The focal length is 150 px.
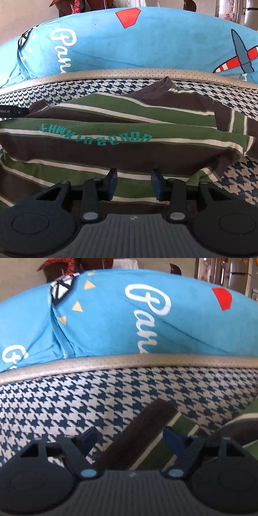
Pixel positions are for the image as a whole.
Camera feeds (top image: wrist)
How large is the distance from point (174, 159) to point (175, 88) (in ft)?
0.506

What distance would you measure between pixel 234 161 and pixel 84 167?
7.57 inches

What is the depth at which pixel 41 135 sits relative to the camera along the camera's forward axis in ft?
0.558

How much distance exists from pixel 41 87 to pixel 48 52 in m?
0.102

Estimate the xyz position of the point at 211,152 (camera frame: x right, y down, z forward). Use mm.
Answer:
(97, 26, 152)

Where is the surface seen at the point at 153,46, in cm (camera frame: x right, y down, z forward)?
(5.7, -19.5, 30.8)

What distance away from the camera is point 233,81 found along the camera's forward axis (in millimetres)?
298

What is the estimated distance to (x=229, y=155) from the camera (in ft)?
0.485

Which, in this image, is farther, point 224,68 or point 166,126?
point 224,68

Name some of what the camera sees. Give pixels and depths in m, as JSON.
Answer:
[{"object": "green-and-brown striped T-shirt", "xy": [124, 126], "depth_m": 0.178}]

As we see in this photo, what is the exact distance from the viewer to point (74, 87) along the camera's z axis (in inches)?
12.52

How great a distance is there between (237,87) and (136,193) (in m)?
0.348

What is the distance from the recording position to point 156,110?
0.216m

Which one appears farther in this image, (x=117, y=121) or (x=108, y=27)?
(x=108, y=27)

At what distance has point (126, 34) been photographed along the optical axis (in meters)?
0.300

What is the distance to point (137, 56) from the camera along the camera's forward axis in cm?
32.5

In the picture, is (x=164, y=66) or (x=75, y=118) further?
(x=164, y=66)

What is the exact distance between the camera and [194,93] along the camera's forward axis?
25.0 centimetres
